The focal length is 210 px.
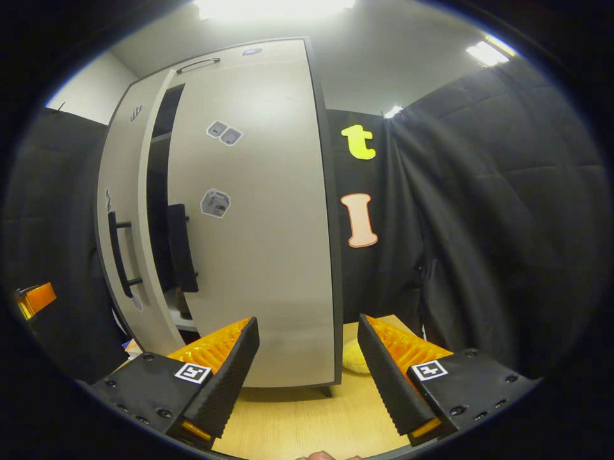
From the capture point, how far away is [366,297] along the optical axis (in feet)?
3.48

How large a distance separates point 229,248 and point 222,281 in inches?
2.41

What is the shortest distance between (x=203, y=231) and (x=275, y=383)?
0.40 metres

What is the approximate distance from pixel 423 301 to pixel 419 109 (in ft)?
4.08

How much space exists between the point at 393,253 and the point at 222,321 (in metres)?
1.02

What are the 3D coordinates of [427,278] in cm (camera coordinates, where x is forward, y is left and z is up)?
(93.5, -65.0, -29.1)

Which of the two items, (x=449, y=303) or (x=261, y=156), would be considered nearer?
(x=261, y=156)

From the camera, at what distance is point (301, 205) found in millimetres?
297

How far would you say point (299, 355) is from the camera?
12.70 inches

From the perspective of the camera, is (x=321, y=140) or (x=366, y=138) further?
(x=366, y=138)

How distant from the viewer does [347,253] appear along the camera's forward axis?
102.0cm

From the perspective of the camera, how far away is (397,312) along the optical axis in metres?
1.02

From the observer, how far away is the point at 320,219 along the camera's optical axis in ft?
1.00

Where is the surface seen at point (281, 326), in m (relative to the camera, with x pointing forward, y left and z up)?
(0.309, 0.043, -0.186)

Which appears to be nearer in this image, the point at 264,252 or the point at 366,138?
the point at 264,252

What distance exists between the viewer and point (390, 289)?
1.06 m

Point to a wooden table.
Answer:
(306,421)

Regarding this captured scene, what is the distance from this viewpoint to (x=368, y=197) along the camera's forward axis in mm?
1085
